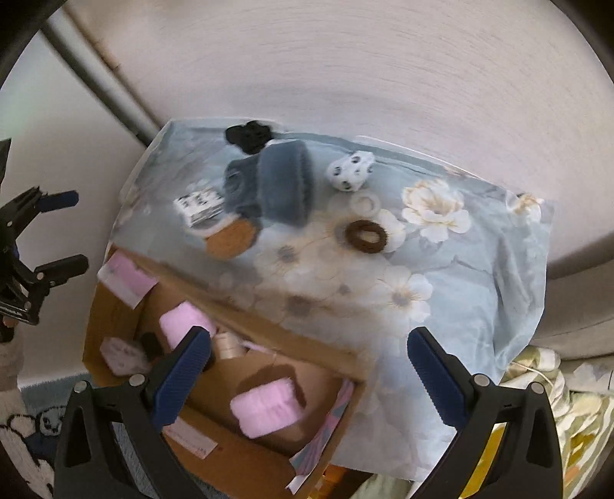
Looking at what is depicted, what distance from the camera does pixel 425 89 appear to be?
168 millimetres

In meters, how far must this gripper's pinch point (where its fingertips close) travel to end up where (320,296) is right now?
0.133

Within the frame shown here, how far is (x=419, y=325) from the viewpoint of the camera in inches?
9.21

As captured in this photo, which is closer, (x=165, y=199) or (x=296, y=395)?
(x=296, y=395)

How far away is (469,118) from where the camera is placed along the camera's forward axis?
17.0 centimetres

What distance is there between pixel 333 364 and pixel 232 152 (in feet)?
1.120

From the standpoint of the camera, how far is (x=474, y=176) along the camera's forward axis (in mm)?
234

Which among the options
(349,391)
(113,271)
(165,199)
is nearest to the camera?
(349,391)

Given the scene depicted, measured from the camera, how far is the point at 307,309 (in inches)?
10.22

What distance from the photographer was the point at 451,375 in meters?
0.065

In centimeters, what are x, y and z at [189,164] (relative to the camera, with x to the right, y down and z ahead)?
(-20.5, -16.9, 35.4)

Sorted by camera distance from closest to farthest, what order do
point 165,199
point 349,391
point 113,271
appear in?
point 349,391
point 113,271
point 165,199

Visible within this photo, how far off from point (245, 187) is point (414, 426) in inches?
13.47

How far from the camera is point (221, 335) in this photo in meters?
0.233

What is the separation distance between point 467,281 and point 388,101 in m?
0.227

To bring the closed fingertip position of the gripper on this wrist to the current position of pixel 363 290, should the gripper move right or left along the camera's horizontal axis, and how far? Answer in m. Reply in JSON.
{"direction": "right", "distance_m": 0.062}

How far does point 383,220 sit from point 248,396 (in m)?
0.251

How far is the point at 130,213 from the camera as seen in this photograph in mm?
350

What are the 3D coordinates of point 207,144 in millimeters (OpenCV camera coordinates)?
(-176, -207, 359)

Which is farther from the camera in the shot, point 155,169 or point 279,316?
point 155,169

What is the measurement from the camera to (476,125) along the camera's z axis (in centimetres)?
17.2

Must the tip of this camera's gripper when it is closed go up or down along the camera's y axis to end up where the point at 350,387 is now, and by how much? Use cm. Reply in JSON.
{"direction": "down", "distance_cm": 5.7}

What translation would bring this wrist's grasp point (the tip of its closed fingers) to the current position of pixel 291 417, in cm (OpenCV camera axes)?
(-1.7, 11.8, 6.7)

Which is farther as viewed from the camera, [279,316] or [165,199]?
[165,199]

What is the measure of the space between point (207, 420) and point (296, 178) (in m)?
0.298

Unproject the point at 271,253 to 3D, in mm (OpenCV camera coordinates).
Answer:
(-42, -9, 285)

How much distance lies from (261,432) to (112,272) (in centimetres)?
25.2
